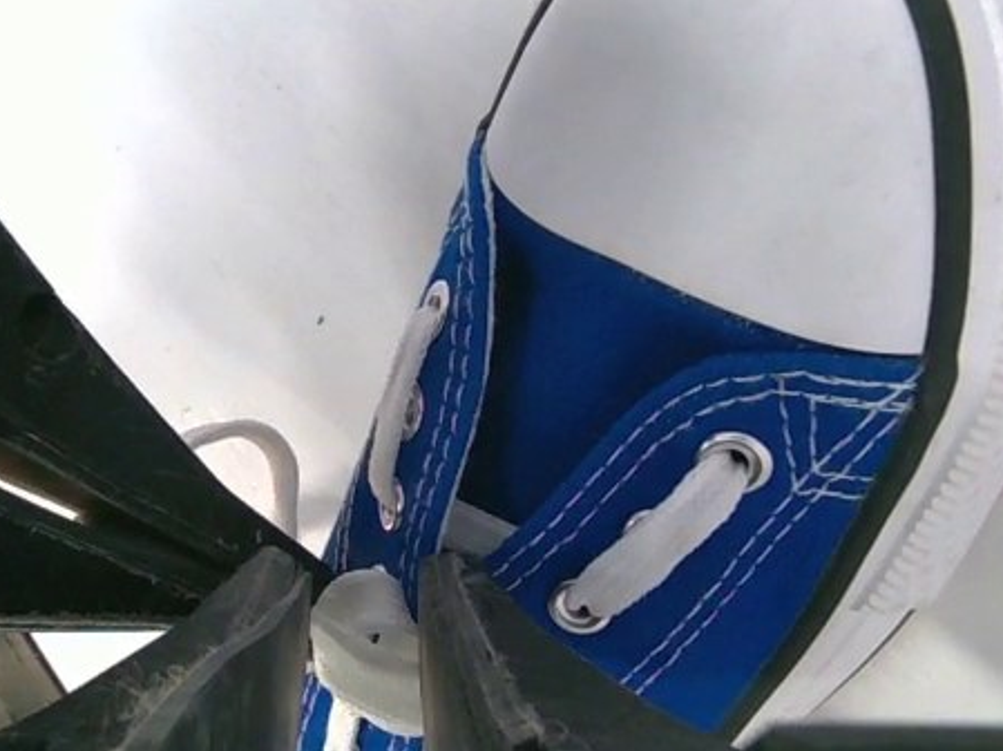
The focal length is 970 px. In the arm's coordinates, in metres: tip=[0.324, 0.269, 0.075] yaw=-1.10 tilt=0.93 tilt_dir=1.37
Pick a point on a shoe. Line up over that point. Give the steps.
Shoe: at (722, 367)
Where the gripper would land: (595, 460)
Gap right in the picture ≈ 0.042 m
Gap up in the picture ≈ 0.034 m
Picture right, in the arm's axes = (cos(yaw), sin(yaw)) = (cos(-1.10), sin(-1.10)) = (0.454, -0.891)
Picture up, in the arm's axes = (-sin(yaw), cos(yaw)) = (0.891, 0.454)
Move = gap right * picture right + gap up * picture up = 0.042 * (0.454, -0.891) + 0.034 * (0.891, 0.454) = (0.049, -0.022) m
New position = tip + move = (0.324, 0.269) + (0.049, -0.022) = (0.373, 0.247) m
Length of the move = sqrt(0.049^2 + (-0.022)^2) = 0.054 m
Lined up to begin with (within 0.02 m)? 0.054 >= 0.02, so no
